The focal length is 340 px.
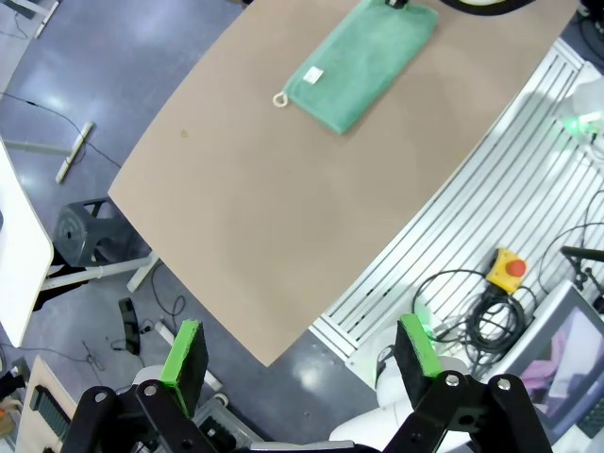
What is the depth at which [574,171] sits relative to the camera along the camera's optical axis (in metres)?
0.66

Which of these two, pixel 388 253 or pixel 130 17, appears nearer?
pixel 388 253

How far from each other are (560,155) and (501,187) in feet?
0.65

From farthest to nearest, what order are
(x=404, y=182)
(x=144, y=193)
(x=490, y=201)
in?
1. (x=144, y=193)
2. (x=490, y=201)
3. (x=404, y=182)

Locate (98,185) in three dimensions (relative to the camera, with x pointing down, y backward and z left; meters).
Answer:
(-0.298, -1.875, 1.270)

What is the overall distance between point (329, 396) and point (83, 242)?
1446 millimetres

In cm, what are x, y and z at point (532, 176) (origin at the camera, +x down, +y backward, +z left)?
(-13.5, -68.9, -56.0)

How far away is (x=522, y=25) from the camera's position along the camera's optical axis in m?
0.55

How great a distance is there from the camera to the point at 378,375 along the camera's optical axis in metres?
0.63

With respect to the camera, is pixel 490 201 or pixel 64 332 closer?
pixel 490 201

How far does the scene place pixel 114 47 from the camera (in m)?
1.82

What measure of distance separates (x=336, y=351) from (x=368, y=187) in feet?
1.39

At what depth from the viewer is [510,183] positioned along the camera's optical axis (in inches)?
27.72

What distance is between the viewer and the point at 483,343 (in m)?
0.71

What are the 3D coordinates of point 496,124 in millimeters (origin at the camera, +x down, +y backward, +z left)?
(-262, -702, -470)

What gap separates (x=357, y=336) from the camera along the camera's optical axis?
0.81 meters

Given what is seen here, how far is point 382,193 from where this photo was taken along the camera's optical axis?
2.108ft

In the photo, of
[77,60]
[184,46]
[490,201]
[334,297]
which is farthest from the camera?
[77,60]

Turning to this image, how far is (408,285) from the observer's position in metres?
0.77

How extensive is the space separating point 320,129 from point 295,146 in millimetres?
60

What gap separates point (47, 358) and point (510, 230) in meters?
3.11

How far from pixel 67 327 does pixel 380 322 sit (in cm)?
229.8
